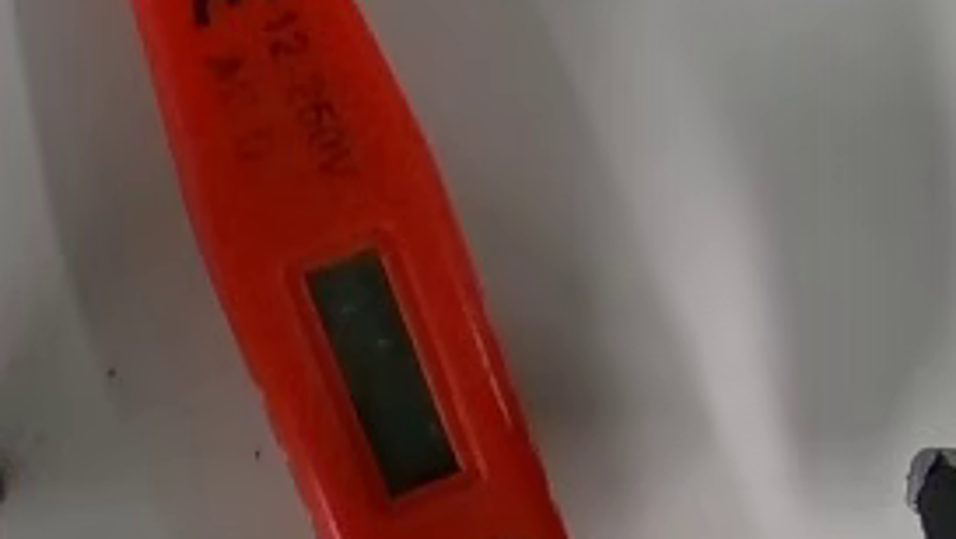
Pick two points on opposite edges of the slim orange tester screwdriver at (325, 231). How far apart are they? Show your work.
Physical size ~ 1.6 cm
Edge pixels: (210, 276), (442, 186)
Apparent size = sqrt((442 - 210)**2 + (276 - 186)**2) = 249 px
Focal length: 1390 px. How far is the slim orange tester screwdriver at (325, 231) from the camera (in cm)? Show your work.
Depth = focal length * physical size / apparent size = 1390 * 1.6 / 249 = 8.9 cm
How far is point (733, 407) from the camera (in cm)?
10.7
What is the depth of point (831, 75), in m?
0.10
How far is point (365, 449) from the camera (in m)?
0.09
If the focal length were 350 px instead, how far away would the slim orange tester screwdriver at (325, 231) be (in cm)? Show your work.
Depth = focal length * physical size / apparent size = 350 * 1.6 / 249 = 2.2 cm
